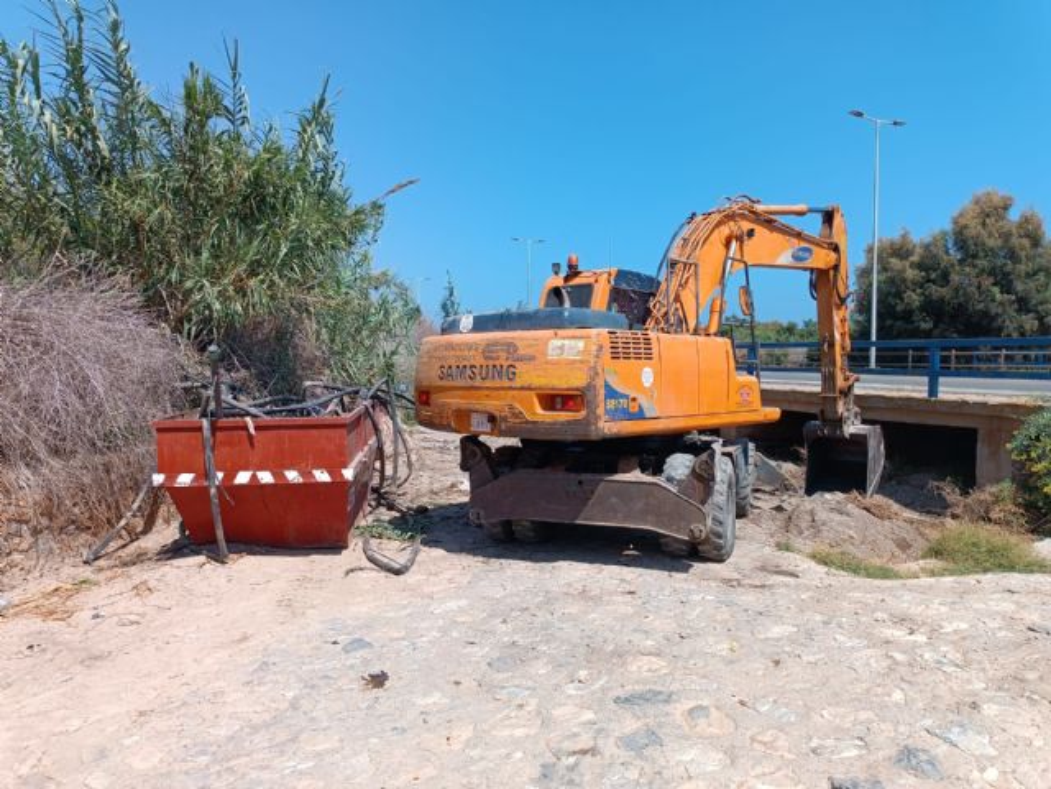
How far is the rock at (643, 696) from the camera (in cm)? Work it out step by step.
Opposite edges: (613, 701), (673, 694)
Physical size ≈ 28.9 cm
Size in pixels = √((673 - 613)² + (701 - 694)²) = 60 px
Focal length ≈ 810 px
Depth = focal length × physical size / size in pixels = 810 × 28.9 / 60 = 390.1 cm
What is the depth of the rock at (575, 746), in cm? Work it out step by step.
Opposite edges: (548, 747), (596, 742)
Physical size ≈ 20.5 cm
Size in pixels = √((596 - 548)² + (747 - 742)²) = 48 px
Depth = focal length × physical size / size in pixels = 810 × 20.5 / 48 = 345.9 cm
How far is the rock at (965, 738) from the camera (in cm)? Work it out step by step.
Opposite edges: (933, 723), (995, 754)
Physical size ≈ 29.8 cm
Size in pixels = √((995 - 933)² + (754 - 723)²) = 69 px
Depth = focal length × physical size / size in pixels = 810 × 29.8 / 69 = 349.8 cm
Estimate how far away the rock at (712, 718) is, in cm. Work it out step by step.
Opposite edges: (683, 719), (733, 721)
Physical size ≈ 22.5 cm
Size in pixels = √((733 - 683)² + (721 - 719)²) = 50 px
Depth = focal length × physical size / size in pixels = 810 × 22.5 / 50 = 364.5 cm
